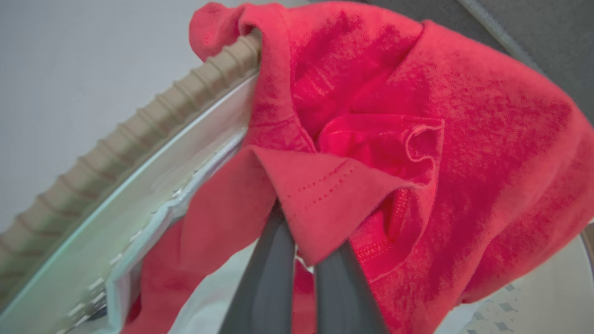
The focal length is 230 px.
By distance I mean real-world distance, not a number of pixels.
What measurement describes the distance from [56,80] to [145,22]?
3.64 inches

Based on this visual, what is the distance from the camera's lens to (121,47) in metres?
0.196

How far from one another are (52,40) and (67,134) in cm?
8.6

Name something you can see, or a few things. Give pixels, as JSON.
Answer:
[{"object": "red clothing", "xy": [464, 139]}]

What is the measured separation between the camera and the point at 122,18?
0.657 feet

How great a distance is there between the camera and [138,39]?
7.94 inches

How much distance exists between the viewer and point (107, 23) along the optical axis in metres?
0.196

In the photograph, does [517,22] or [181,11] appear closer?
[517,22]

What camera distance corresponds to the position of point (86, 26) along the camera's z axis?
0.623ft

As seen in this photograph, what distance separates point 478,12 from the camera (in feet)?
0.574

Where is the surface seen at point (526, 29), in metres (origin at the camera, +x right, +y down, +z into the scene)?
(0.178, -0.115, 0.164)

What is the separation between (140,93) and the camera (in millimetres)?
195

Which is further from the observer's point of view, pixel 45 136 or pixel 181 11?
pixel 181 11

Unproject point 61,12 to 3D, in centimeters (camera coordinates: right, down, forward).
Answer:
(-21.2, -14.7, 18.5)

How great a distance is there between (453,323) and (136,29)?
359mm

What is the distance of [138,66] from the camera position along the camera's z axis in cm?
19.9

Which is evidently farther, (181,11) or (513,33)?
(181,11)

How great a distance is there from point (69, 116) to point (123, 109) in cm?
4.1
